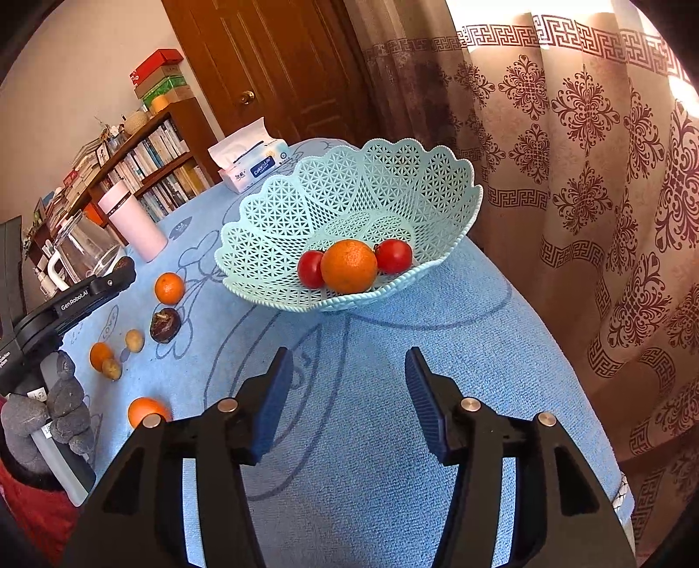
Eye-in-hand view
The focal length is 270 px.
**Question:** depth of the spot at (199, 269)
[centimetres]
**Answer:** 30.4 cm.

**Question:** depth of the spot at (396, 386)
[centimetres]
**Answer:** 13.9 cm.

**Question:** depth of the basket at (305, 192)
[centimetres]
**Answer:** 27.7 cm.

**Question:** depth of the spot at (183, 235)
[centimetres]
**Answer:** 40.8 cm.

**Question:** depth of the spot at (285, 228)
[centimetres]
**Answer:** 26.2 cm.

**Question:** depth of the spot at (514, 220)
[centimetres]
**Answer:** 57.9 cm.

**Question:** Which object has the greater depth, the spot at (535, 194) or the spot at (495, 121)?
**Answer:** The spot at (535, 194).

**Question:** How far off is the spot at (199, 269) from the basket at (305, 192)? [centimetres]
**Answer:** 16.5 cm.

